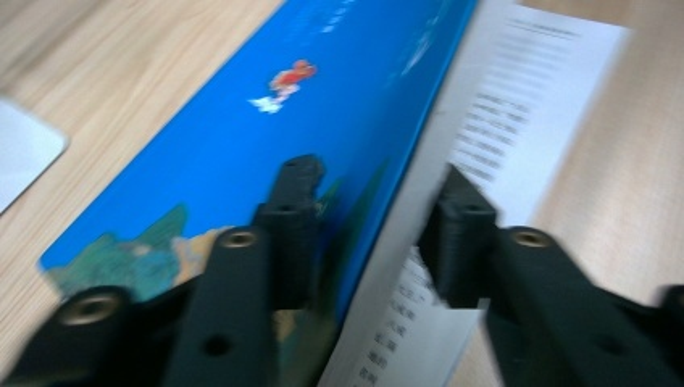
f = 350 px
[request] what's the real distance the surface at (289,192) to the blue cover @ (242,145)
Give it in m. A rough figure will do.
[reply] 0.09 m
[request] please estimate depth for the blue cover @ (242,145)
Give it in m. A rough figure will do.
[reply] 0.16 m
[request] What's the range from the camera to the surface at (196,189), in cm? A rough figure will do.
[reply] 15 cm
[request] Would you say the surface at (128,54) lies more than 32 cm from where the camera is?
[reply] no
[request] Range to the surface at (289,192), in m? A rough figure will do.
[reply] 0.09 m
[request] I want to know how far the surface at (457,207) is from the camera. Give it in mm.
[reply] 78 mm
